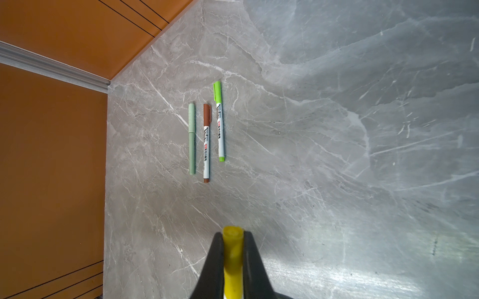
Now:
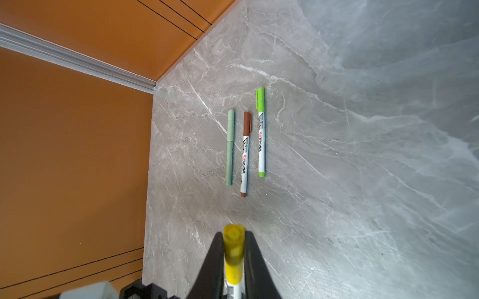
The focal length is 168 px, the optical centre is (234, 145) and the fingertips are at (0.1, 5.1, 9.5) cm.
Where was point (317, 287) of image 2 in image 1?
[270, 246]
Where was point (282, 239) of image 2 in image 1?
[242, 212]
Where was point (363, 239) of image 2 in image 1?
[300, 197]
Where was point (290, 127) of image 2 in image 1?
[243, 114]
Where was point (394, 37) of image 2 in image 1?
[313, 40]
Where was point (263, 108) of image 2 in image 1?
[220, 100]
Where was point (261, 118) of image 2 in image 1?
[218, 109]
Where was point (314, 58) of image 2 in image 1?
[259, 56]
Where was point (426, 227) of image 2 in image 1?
[338, 179]
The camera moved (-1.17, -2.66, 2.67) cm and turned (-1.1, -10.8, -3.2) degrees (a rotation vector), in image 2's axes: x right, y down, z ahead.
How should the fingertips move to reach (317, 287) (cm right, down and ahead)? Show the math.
In image 1: (270, 246)
Lens distortion: small
Without the rotation = (270, 246) rotated by (1.1, 10.8, 3.2) degrees = (298, 250)
Parallax in y = 250 - 287 = -37 px
Pixels from centre = 250 - 145 = 105 px
Depth = (focal length * move down - pixels from centre * move ahead) / parallax = (168 * (-2.66) - 105 * 2.67) / (-37) = (-446.88 - 280.35) / (-37) = -727.23 / (-37) = 19.7 cm
Right of the camera: about 9.8 cm
Down from the camera: about 15.6 cm
From the fingertips = (right, down, depth) - fingertips = (9.8, 15.6, 19.7) - (0.1, 5.1, 9.5) = (9.7, 10.5, 10.2) cm
Between the fingers? no
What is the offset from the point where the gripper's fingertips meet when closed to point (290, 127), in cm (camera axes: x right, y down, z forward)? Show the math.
In image 1: (243, 114)
Lens distortion: small, but non-square pixels can throw off triangulation
Depth by eye: about 25.2 cm
Right of the camera = (x - centre x) * depth / focal length = (290 - 234) * 25.2 / 168 = 8.4 cm
Down from the camera = (y - centre y) * depth / focal length = (127 - 145) * 25.2 / 168 = -2.7 cm
From the fingertips = (right, down, depth) - fingertips = (8.4, -2.7, 25.2) - (0.1, 5.1, 9.5) = (8.3, -7.8, 15.7) cm
Between the fingers? no
